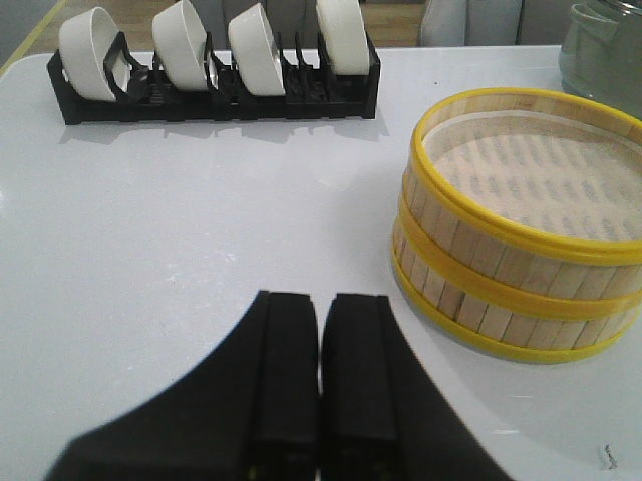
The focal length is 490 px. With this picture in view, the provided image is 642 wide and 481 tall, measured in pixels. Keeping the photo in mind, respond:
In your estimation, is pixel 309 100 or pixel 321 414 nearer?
pixel 321 414

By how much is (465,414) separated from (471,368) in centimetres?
3.9

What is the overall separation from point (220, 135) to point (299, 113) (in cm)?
11.0

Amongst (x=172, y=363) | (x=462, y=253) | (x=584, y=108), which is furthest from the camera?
(x=584, y=108)

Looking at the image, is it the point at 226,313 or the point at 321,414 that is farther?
the point at 226,313

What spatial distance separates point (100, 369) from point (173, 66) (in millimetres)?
385

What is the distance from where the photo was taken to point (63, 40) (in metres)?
0.585

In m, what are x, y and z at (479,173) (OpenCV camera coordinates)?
(0.136, -0.038, 0.425)

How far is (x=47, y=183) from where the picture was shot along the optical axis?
1.775 feet

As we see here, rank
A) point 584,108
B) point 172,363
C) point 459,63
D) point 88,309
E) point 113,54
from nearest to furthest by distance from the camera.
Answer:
point 172,363 → point 88,309 → point 584,108 → point 113,54 → point 459,63

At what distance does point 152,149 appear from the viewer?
0.598m

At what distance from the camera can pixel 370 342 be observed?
0.305 feet

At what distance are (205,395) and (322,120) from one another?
0.613 m

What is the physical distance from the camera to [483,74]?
2.591 feet

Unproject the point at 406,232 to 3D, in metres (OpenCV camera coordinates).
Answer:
(0.073, 0.013, 0.420)

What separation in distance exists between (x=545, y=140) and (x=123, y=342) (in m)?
0.411

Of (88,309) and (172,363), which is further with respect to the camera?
(88,309)

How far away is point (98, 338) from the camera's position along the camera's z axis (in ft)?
1.300

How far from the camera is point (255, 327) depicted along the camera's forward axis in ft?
0.311

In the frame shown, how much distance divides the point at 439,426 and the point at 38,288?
0.446 m

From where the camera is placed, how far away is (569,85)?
29.08 inches

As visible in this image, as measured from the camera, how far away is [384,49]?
85.0 cm

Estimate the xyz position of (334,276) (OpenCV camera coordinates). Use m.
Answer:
(0.012, 0.054, 0.456)
